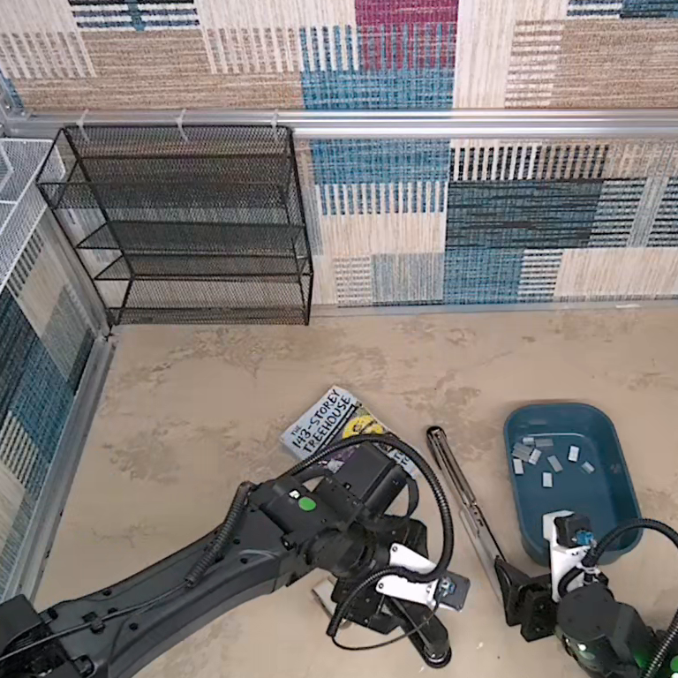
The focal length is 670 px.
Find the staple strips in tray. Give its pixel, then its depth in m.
(528, 452), 1.027 m
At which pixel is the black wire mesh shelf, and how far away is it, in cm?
(173, 219), 112.3 cm
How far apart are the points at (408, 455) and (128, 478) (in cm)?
57.6
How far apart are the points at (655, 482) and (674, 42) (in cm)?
61.5
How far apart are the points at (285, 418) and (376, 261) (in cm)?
33.1
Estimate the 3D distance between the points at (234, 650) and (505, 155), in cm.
81.2
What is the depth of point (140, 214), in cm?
110.6
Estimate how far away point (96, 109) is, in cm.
95.3
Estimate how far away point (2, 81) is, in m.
0.921
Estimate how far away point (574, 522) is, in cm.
71.2
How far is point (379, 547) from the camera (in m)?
0.690
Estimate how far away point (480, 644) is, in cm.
85.7
